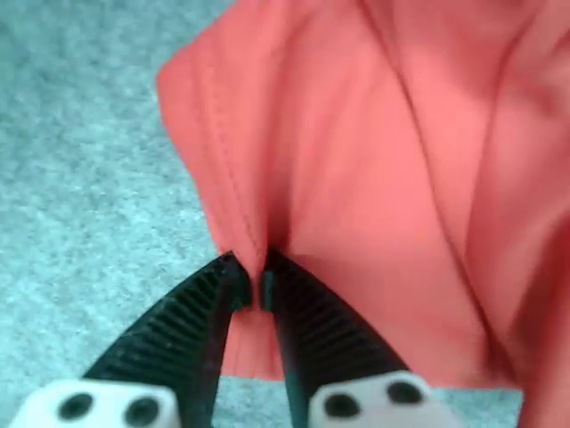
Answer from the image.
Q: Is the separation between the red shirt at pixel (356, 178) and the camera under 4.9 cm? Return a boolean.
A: False
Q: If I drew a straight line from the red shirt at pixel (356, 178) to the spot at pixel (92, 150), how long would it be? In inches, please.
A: 2.6 in.
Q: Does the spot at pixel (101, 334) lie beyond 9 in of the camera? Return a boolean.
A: False
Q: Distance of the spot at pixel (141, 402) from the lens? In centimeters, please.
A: 7.4 cm.
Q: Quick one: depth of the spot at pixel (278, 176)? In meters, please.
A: 0.099 m.
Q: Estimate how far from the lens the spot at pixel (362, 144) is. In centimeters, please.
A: 9.4 cm.
